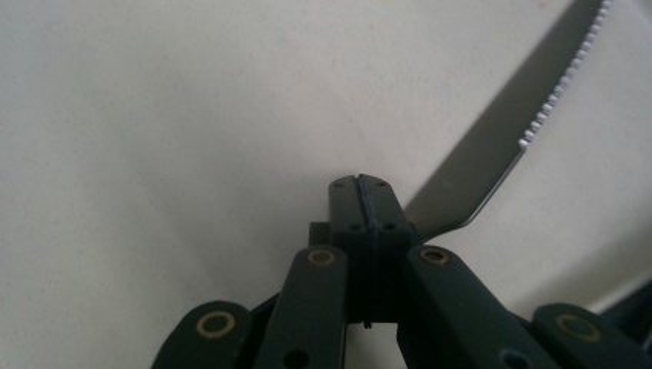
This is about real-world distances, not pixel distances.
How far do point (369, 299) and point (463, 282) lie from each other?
24 mm

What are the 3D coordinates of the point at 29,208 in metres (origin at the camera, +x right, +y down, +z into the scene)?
(-0.110, 0.009, 0.124)

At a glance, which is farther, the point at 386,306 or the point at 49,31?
the point at 49,31

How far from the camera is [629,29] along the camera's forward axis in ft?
0.343

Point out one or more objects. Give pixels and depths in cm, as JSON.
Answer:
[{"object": "table knife", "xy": [500, 131], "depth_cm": 10.8}]

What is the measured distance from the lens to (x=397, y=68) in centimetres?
11.2

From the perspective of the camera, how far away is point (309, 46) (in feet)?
0.377

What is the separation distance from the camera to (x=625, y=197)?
0.341 ft

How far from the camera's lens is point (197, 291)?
0.118 m

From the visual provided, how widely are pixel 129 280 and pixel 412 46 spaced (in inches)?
5.07

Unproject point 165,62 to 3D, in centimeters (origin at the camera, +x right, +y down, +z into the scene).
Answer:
(-5.8, -4.4, 12.0)

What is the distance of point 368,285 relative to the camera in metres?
0.078

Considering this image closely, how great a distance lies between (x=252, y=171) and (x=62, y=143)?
7.4cm

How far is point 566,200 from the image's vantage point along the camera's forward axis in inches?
4.17

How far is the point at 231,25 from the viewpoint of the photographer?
0.386 feet

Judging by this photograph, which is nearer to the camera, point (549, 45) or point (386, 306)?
point (386, 306)

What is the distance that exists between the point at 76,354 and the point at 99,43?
0.115m

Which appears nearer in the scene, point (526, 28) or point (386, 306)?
point (386, 306)
